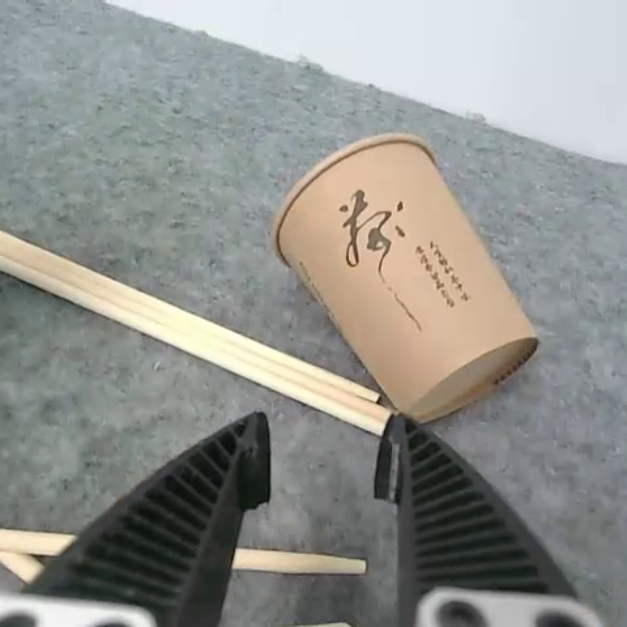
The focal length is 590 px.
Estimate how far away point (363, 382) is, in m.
0.223
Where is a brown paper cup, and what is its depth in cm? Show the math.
Pixel: (371, 229)
Edge pixels: (328, 157), (469, 401)
Span in pixels = sqrt((469 - 328)**2 + (401 - 157)**2) = 282 px
True span ~ 10.2 cm
Depth = focal length * true span / span in pixels = 590 * 10.2 / 282 = 21.3 cm
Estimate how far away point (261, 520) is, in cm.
18.3
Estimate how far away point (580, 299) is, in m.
0.271
